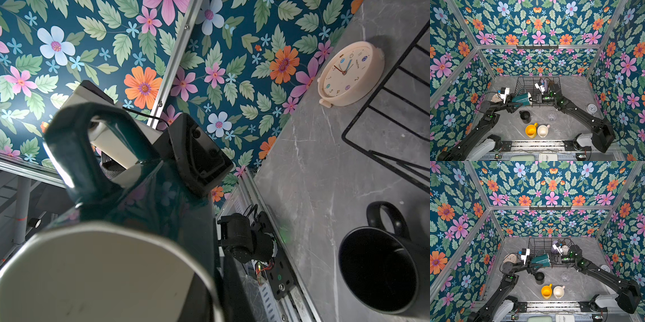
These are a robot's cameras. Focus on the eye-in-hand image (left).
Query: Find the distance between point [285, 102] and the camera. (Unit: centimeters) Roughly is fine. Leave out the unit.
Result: 66
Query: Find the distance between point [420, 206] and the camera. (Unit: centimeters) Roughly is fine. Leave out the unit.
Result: 27
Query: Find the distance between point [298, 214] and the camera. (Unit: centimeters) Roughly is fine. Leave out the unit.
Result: 46
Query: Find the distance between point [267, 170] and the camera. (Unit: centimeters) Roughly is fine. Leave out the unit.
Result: 62
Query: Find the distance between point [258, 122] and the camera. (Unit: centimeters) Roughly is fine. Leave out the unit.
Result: 68
